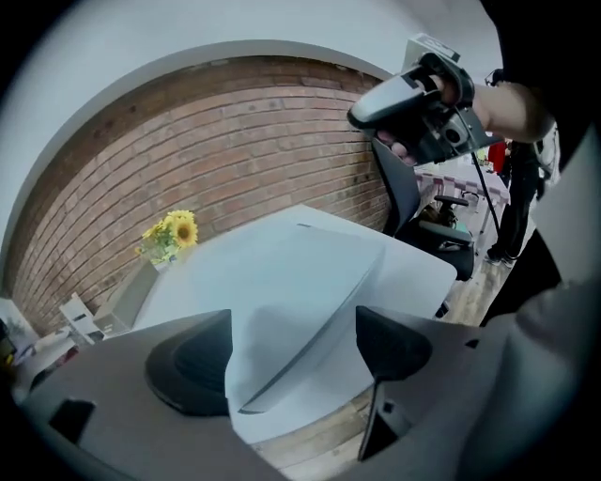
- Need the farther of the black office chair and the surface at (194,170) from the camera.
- Looks like the black office chair.
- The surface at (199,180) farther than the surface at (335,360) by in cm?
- My estimate is 31.9 cm.
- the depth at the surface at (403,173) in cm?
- Somewhere near 65.5 cm.
